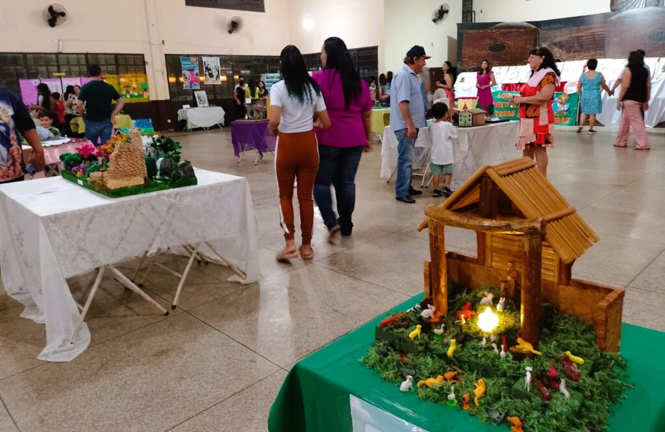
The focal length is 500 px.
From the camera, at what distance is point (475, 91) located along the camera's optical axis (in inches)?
552

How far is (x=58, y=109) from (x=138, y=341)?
7.15 meters

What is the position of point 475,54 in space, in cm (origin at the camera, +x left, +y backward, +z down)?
(-404, -1415, -458)

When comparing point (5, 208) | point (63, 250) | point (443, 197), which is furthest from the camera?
point (443, 197)

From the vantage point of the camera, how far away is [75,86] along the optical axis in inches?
432

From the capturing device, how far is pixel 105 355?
2535mm

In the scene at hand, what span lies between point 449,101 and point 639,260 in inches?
302

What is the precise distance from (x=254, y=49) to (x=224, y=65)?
1256 mm

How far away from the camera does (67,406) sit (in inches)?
83.9

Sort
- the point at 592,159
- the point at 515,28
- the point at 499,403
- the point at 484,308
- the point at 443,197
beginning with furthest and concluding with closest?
the point at 515,28
the point at 592,159
the point at 443,197
the point at 484,308
the point at 499,403

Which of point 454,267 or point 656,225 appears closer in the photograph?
point 454,267

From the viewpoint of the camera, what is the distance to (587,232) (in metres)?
1.19

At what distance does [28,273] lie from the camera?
9.59ft

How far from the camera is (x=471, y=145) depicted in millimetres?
5652

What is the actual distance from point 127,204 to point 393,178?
451cm

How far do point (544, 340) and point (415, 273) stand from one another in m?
2.23

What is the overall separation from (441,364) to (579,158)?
7.35 metres

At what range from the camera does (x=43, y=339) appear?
2748mm

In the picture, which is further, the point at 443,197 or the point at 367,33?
the point at 367,33

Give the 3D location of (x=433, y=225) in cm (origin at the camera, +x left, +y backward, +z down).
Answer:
(-25, -124, 2)

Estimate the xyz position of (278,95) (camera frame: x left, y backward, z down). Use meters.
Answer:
(0.35, -3.29, -0.79)

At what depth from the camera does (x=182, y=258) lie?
3.96m

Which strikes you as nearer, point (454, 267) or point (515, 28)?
point (454, 267)
